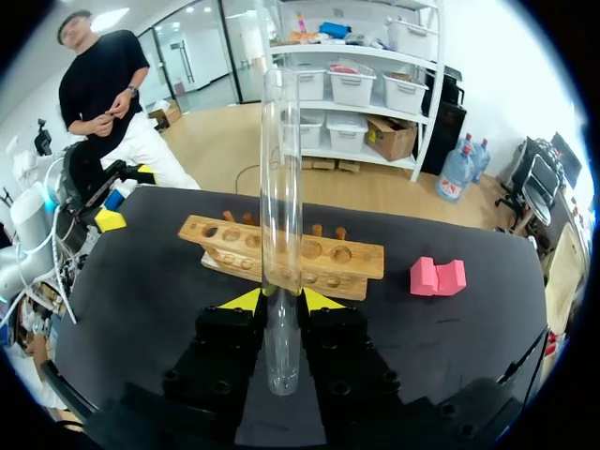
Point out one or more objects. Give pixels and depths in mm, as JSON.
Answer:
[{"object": "pink block", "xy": [432, 277], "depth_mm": 201}, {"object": "rack", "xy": [348, 259], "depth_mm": 186}, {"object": "test tube", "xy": [281, 206], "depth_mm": 103}]

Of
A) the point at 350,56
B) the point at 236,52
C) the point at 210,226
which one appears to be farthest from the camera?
the point at 236,52

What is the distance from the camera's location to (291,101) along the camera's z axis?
104 millimetres

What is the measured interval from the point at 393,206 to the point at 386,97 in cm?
76.4

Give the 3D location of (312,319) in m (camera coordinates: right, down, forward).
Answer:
(0.010, 0.042, 0.075)

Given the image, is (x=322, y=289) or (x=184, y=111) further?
(x=184, y=111)

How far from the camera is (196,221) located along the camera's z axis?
0.775 ft

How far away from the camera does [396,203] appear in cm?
129.3

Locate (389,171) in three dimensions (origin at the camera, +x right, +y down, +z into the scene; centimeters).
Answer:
(87.3, -41.0, 151.8)

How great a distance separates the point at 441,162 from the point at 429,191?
12.99 inches

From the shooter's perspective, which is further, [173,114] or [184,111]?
[184,111]

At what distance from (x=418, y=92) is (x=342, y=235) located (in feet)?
4.202

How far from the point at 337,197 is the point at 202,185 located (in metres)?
1.198

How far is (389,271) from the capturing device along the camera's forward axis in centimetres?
25.4

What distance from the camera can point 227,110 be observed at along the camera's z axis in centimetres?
295.1

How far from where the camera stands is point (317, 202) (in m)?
1.387

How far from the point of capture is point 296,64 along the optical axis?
129.0cm

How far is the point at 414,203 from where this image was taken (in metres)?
1.272
